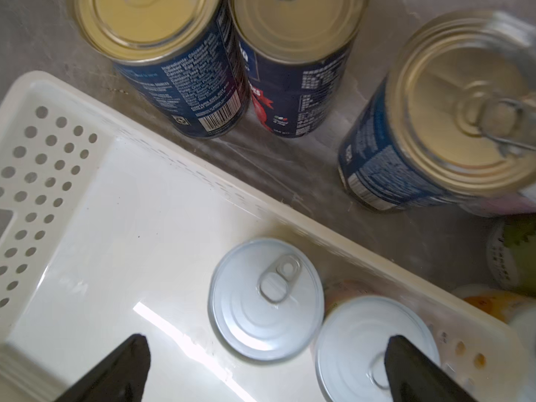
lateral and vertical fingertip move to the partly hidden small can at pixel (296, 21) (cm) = right 2, then up 11
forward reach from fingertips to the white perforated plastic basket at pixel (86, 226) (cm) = 14
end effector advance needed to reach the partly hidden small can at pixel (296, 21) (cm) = 10
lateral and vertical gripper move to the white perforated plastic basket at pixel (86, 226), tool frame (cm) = left 17, then down 3
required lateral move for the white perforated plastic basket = left
